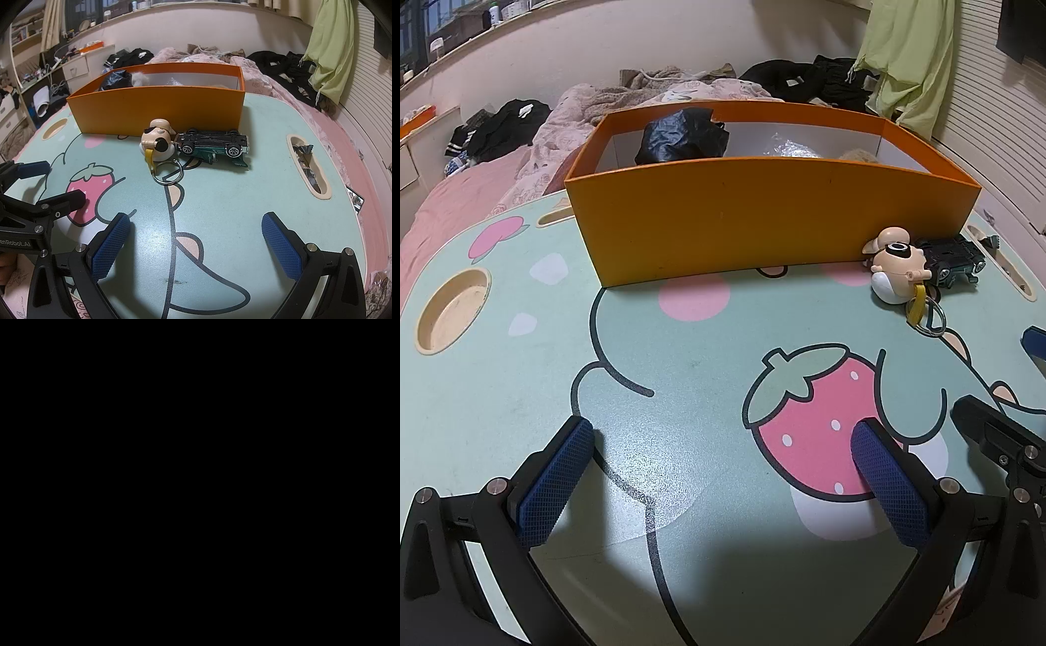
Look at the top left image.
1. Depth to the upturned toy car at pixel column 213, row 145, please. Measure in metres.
roughly 0.149 m
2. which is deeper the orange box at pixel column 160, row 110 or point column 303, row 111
point column 303, row 111
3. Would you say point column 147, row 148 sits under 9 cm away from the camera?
no
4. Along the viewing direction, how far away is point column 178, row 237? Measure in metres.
roughly 0.108 m
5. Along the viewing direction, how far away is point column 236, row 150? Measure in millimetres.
roughly 145 mm
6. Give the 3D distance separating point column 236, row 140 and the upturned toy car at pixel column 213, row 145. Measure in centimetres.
roughly 2.3 cm
